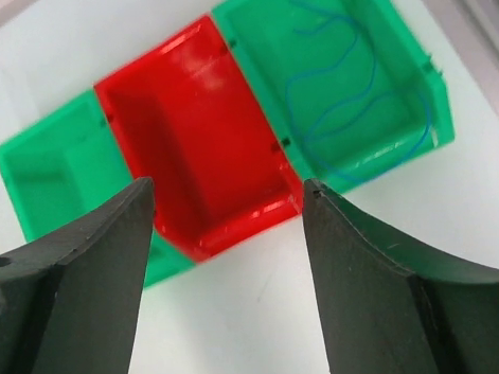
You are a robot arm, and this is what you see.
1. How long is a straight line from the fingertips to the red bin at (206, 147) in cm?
25.9 cm.
